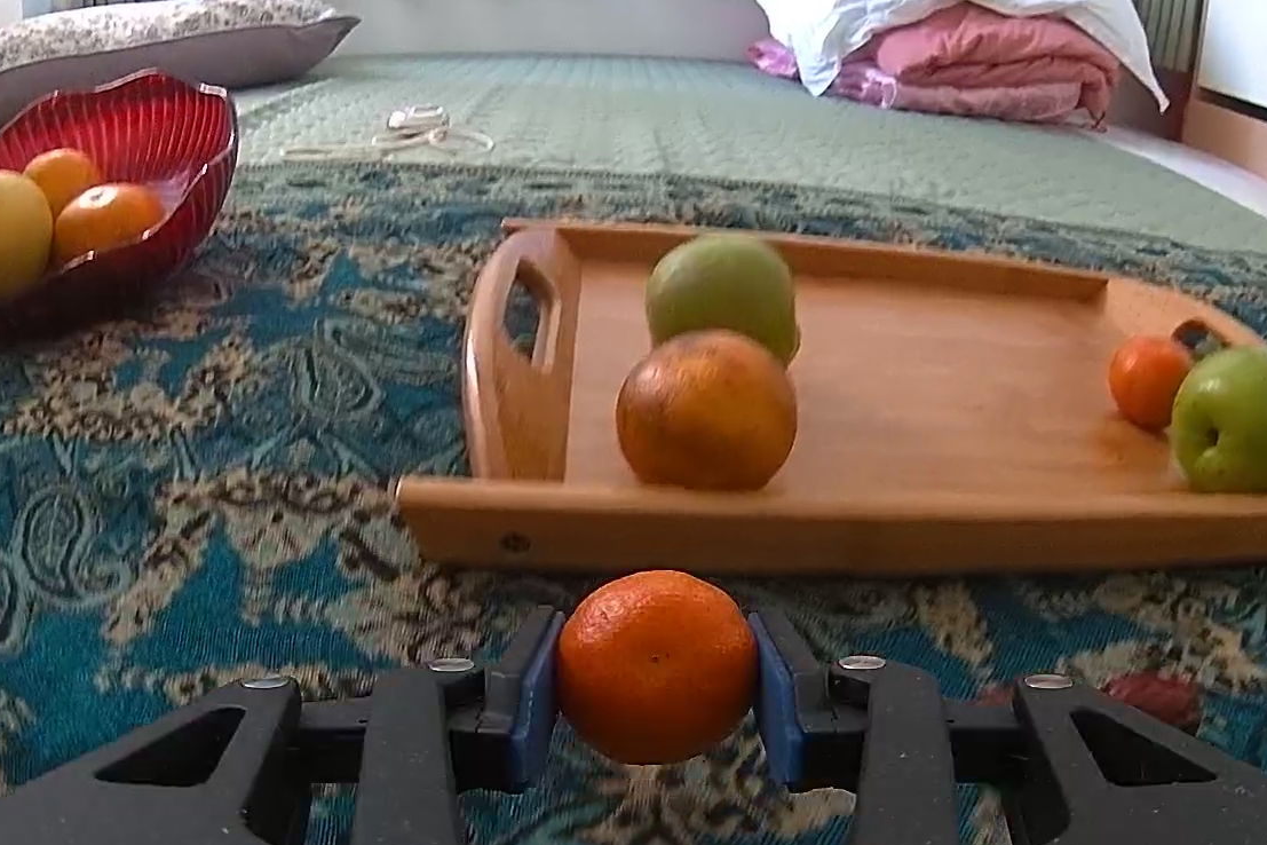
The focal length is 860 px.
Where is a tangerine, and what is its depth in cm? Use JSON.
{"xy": [656, 656], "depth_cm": 12.2}
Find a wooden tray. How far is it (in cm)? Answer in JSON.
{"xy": [961, 434], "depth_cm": 30.9}
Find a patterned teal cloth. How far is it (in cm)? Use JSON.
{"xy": [8, 553], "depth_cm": 20.8}
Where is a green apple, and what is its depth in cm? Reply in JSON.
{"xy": [1241, 428], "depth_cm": 25.2}
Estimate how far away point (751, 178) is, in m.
0.711
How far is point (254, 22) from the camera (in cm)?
109.7
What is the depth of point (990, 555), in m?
0.237
